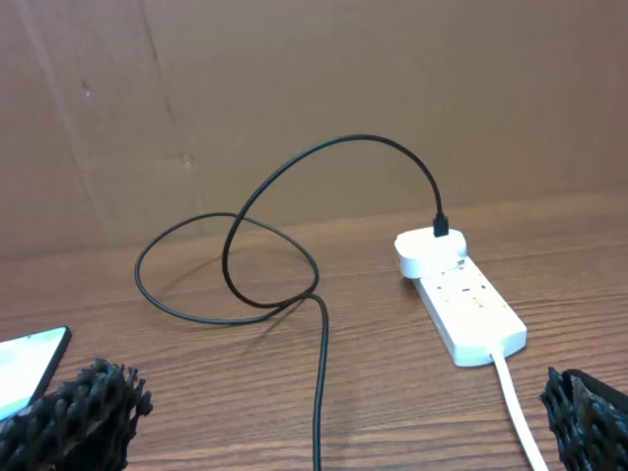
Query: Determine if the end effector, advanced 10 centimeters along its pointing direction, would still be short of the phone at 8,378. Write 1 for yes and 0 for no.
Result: 1
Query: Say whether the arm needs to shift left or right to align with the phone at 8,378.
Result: left
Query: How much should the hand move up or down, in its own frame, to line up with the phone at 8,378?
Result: 20.3 centimeters down
